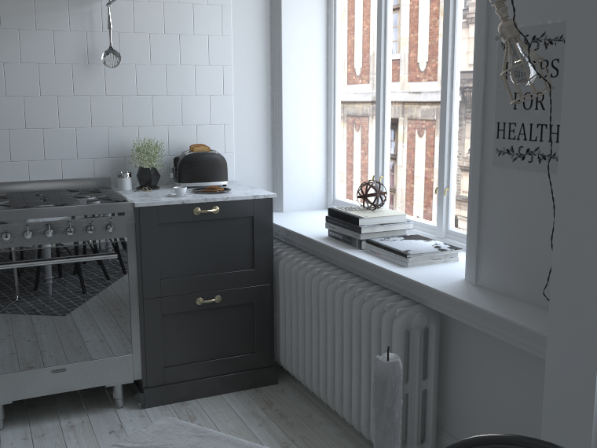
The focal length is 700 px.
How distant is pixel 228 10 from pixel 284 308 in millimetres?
1710

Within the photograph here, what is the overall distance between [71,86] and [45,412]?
65.6 inches

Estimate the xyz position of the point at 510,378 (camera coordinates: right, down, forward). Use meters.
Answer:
(0.74, 0.54, 2.46)

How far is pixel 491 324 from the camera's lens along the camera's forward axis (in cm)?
232

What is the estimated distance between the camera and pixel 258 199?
3541mm

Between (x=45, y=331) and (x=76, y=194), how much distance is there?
84 centimetres

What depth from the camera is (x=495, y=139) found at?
2.43 m

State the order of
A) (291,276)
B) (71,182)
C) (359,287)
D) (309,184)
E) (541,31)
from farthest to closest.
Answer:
(309,184), (71,182), (291,276), (359,287), (541,31)

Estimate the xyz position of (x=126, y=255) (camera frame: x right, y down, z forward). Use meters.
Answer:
(-0.82, 0.15, 3.30)

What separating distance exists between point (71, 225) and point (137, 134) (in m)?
0.84

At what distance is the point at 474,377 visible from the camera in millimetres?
2636

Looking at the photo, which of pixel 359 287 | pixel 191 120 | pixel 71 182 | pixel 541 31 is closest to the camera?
pixel 541 31

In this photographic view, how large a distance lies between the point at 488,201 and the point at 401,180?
1153mm

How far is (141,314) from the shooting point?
3.38 m

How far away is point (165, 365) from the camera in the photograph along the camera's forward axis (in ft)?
11.4

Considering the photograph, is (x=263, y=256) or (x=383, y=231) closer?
(x=383, y=231)

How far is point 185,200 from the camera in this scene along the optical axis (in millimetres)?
3376

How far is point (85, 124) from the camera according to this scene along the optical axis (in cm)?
371

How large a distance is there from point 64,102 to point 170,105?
566mm

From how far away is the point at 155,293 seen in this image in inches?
134

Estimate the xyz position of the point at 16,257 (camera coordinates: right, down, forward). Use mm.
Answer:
(-1263, 149, 3095)

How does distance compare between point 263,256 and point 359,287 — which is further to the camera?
point 263,256

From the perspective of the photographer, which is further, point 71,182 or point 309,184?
point 309,184
